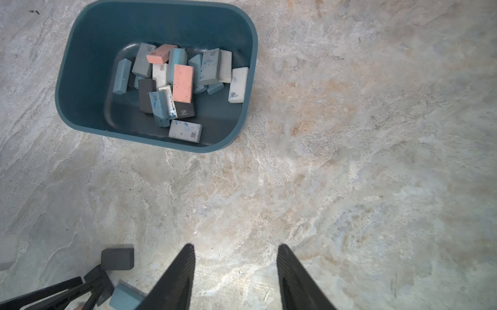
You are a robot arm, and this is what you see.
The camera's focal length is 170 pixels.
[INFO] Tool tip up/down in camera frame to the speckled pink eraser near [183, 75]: up
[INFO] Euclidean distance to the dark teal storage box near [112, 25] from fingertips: 0.322 metres
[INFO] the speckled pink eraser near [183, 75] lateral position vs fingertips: left: 0.072 metres
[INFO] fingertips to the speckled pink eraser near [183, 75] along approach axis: 0.186 metres
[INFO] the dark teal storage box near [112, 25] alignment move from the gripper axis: left: 0.179 metres, then up: 0.132 metres
